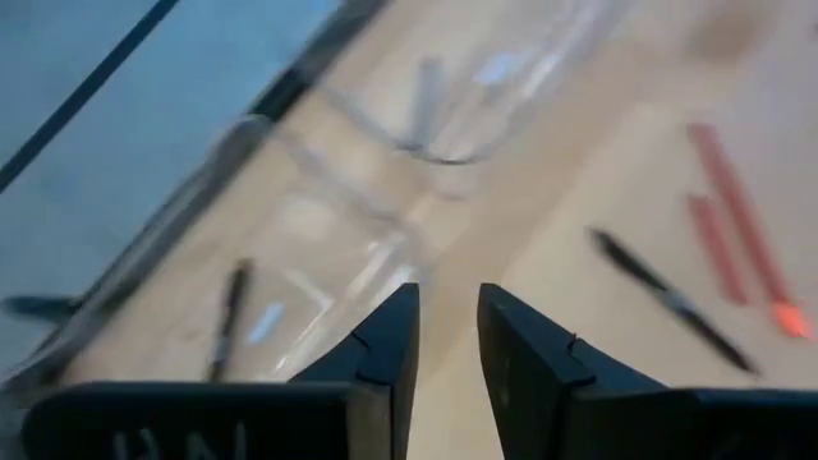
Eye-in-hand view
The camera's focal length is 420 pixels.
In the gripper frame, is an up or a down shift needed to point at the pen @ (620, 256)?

down

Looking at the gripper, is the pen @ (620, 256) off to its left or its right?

right

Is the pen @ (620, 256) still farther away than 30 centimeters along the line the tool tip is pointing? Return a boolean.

false

